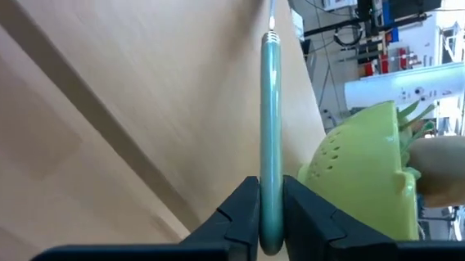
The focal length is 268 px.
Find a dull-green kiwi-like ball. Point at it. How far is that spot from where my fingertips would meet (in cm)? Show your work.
Where the fingertips would meet: at (275, 190), depth ≈ 10.9 cm
Dull-green kiwi-like ball: at (450, 168), depth ≈ 16.6 cm
Forward = object depth - fingertip depth = 16.6 - 10.9 = 5.7 cm
Right of the fingertips ≈ 11.6 cm
Down from the fingertips ≈ -0.4 cm
Distance = √(forward² + right² + down²) = √(5.7² + 11.6² + (-0.4)²) = 12.9 cm
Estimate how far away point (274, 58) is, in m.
0.12
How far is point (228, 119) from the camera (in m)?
0.13
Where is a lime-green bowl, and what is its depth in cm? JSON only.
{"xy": [361, 174], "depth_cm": 12.0}
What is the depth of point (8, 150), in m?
0.17
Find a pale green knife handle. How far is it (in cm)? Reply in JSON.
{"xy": [272, 121], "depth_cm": 10.3}
